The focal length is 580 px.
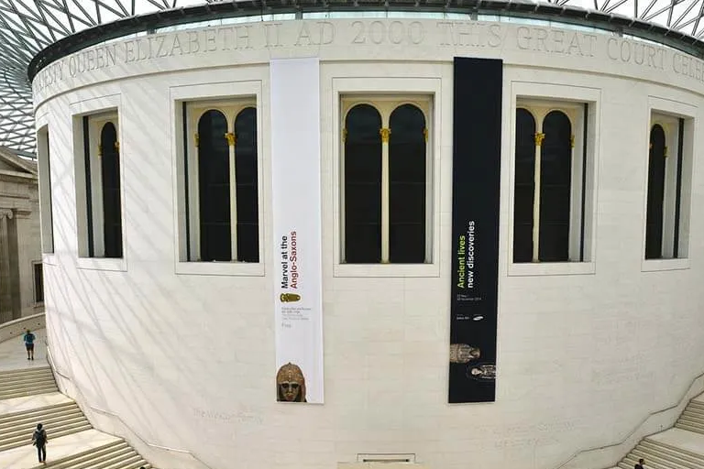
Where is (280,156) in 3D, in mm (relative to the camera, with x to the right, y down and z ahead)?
(-2195, -2402, 18493)

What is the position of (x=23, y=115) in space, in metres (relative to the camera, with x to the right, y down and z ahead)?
(-29.85, -10.62, 55.26)

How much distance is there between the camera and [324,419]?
723 inches

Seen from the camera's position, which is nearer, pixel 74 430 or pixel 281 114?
pixel 281 114

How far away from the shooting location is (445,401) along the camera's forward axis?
60.0ft

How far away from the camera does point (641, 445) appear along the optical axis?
2042cm

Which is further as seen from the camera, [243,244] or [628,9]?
[628,9]

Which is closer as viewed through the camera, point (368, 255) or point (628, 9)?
point (368, 255)

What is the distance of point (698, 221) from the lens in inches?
894

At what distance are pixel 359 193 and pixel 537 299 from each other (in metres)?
6.87

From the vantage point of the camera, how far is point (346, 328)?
60.0 ft

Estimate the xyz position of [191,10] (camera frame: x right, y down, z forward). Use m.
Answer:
(-5.30, -7.36, 20.18)

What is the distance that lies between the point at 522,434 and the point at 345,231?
29.7 ft

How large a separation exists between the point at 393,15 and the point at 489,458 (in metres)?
14.7

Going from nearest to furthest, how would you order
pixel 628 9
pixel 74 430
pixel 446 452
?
pixel 446 452
pixel 74 430
pixel 628 9

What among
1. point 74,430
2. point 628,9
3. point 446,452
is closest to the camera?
point 446,452

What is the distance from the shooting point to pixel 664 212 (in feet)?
75.2

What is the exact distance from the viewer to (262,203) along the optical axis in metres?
18.8

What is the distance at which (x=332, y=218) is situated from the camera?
18392mm

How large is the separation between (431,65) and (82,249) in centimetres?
1484

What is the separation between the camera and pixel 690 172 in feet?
73.7

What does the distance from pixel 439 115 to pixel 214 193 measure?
26.8 feet

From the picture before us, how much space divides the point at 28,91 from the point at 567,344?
151 ft
